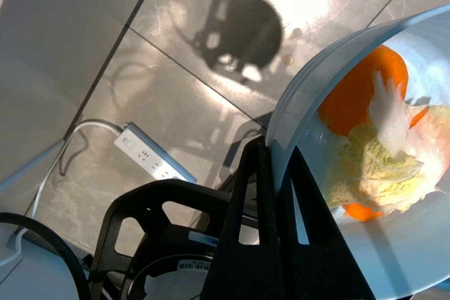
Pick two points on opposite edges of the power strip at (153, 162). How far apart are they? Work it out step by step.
Physical size ~ 6.5 cm
Edges: (146, 171), (164, 150)
Size in the image = sqrt((164 - 146)**2 + (171 - 150)**2) = 28 px
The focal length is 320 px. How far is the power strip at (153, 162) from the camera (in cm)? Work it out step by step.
Distance from the camera = focal length * physical size / size in the image = 320 * 6.5 / 28 = 74.3 cm
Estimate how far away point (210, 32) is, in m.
0.623
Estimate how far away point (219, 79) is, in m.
0.667
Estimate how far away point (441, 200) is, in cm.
20.5
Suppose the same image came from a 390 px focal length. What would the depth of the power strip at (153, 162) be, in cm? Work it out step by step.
Distance from the camera = focal length * physical size / size in the image = 390 * 6.5 / 28 = 90.5 cm
